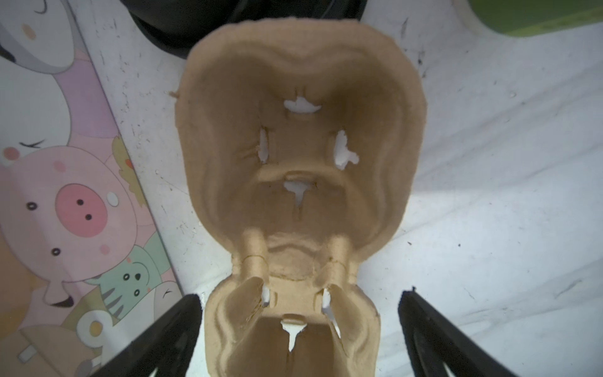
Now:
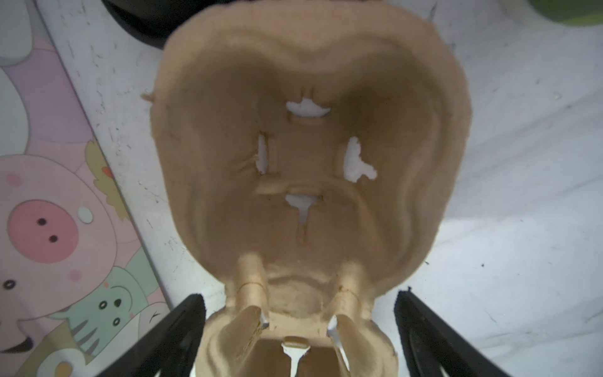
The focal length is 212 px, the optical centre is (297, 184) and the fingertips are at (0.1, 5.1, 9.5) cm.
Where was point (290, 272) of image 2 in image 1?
[287, 241]
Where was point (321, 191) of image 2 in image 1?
[315, 178]
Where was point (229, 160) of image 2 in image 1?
[236, 147]
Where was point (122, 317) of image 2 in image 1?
[141, 289]
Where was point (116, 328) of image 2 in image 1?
[136, 298]
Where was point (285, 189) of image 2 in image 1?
[283, 176]
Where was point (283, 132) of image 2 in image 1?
[281, 126]
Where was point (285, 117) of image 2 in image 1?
[282, 114]
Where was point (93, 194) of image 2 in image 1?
[119, 182]
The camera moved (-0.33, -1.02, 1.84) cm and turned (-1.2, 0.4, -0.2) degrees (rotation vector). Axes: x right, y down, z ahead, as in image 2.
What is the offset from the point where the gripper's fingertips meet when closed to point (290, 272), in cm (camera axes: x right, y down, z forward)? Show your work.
Same point in image 1: (287, 241)
Lens distortion: small
With the camera's turn undone = (287, 241) rotated by (1.2, -0.4, 0.2) degrees = (285, 236)
Parallax in y = 236 - 272 = -36 px
Pixels from centre = 236 - 184 = 52 px
Depth = (focal length · move down - pixels from centre · move ahead) / parallax = (212 · (-1.02) - 52 · 1.84) / (-36) = (-216.24 - 95.68) / (-36) = -311.92 / (-36) = 8.7 cm
Right of the camera ≈ -0.3 cm
Down from the camera ≈ 3.4 cm
From the fingertips = (right, down, depth) - fingertips = (-0.3, 3.4, 8.7) - (0.1, 5.1, 9.5) = (-0.4, -1.7, -0.8) cm
Between the fingers? no
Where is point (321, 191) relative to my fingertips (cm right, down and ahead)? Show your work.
Same point in image 1: (315, 178)
Lens distortion: small
With the camera's turn undone = (315, 178) rotated by (1.2, -0.4, 0.2) degrees = (314, 174)
Parallax in y = 174 - 191 = -17 px
Pixels from centre = 174 - 184 = -10 px
Depth = (focal length · move down - pixels from centre · move ahead) / parallax = (212 · (-1.02) - (-10) · 1.84) / (-17) = (-216.24 - (-18.4)) / (-17) = -197.84 / (-17) = 11.6 cm
Right of the camera = (x - centre x) · depth / focal length = (321 - 297) · 11.6 / 212 = 1.3 cm
Down from the camera = (y - centre y) · depth / focal length = (191 - 184) · 11.6 / 212 = 0.4 cm
From the fingertips = (right, down, depth) - fingertips = (1.3, 0.4, 11.6) - (0.1, 5.1, 9.5) = (1.2, -4.7, 2.1) cm
Between the fingers? no
